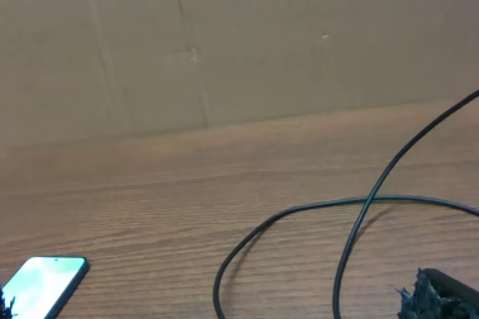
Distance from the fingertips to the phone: 14 in.
